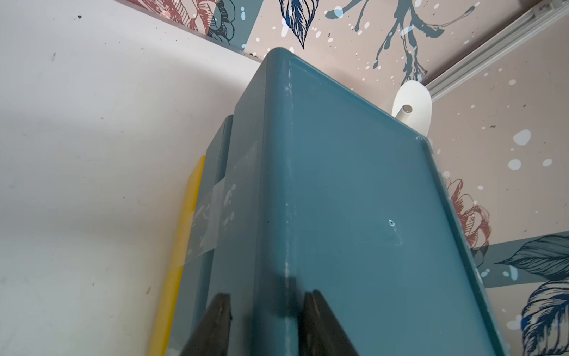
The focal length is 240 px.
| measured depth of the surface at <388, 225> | 159 millimeters |
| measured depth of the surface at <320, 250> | 117 millimeters |
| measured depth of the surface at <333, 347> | 69 millimeters |
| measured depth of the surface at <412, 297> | 145 millimeters |
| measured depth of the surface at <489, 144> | 650 millimeters |
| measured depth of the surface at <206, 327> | 73 millimeters |
